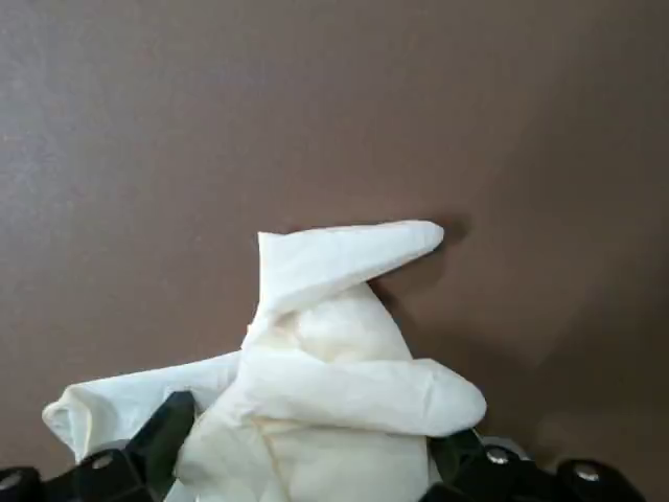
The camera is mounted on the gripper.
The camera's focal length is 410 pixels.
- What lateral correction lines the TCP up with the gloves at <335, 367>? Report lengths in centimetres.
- It's 0.8cm to the right.
